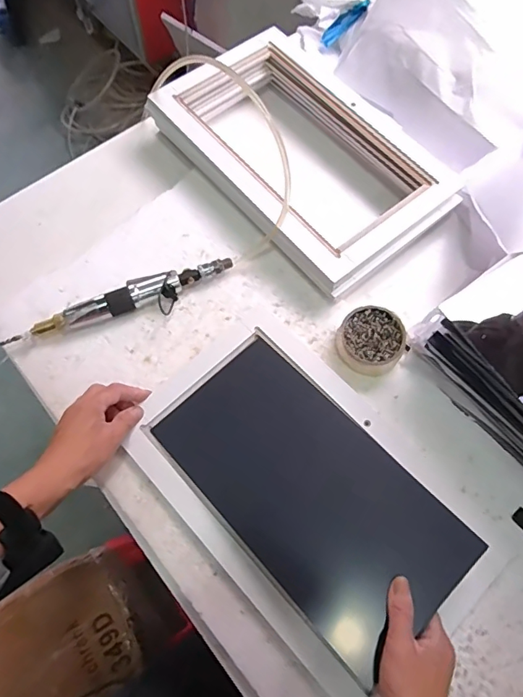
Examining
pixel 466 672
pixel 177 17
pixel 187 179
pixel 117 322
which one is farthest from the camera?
pixel 177 17

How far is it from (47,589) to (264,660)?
1.558 feet

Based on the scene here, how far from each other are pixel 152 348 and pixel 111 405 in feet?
0.326

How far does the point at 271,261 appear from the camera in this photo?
68.5cm

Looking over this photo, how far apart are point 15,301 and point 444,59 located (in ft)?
2.380

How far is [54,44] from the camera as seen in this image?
2090 mm

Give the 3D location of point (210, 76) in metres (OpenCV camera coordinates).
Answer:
(-0.082, -0.436, 0.757)

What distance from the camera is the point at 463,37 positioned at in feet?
2.306

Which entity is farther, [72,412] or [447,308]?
[447,308]

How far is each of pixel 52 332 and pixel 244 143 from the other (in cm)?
45.5

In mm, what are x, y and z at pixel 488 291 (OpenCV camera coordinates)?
(751, -189, 1564)

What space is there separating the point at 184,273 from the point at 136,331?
104 millimetres

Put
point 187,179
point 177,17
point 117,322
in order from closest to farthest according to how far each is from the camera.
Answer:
point 117,322, point 187,179, point 177,17

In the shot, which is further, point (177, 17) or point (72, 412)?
point (177, 17)

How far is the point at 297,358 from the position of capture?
631 millimetres

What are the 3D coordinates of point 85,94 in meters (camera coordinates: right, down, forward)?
(-0.731, -1.055, 1.967)

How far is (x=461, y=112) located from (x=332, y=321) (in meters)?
0.385

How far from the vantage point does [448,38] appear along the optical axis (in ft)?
2.324

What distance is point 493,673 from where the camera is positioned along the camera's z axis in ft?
1.659

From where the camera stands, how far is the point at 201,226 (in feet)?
2.340

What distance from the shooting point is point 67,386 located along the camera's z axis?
2.010 feet

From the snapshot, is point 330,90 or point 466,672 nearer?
point 466,672

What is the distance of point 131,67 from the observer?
5.985 ft
